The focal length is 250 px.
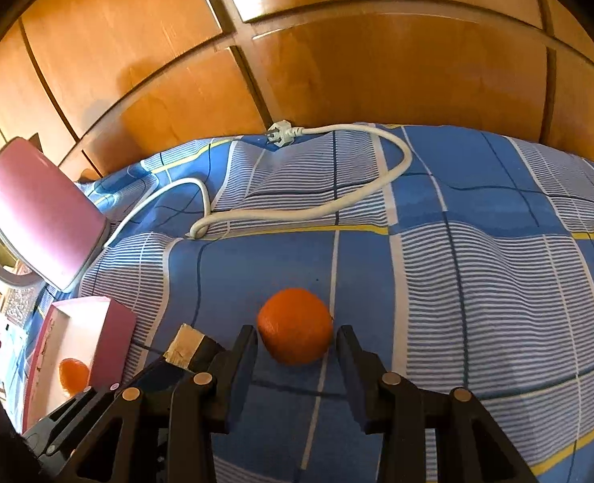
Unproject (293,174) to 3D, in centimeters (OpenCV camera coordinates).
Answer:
(-0.3, -6.2, 22.1)

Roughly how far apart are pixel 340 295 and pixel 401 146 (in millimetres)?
140

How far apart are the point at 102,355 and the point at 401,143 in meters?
0.291

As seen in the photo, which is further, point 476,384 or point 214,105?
point 214,105

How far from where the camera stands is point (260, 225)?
0.625 feet

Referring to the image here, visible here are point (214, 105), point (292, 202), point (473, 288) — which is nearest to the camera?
point (473, 288)

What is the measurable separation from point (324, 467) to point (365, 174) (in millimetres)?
202

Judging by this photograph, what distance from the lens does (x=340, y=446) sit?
8.6cm

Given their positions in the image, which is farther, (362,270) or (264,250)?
(264,250)

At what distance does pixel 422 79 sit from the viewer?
0.206 meters

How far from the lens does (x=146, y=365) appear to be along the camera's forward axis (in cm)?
14.0

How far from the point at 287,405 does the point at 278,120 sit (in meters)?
0.300

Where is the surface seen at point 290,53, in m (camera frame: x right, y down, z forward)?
(-0.007, -0.211, 0.216)

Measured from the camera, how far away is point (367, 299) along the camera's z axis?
13.4 cm

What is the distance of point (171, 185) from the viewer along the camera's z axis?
0.298 m

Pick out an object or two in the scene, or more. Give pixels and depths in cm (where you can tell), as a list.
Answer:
- orange [296,327]: 10.5 cm
- box [85,343]

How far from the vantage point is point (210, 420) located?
0.056m

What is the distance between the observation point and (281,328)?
0.106 m
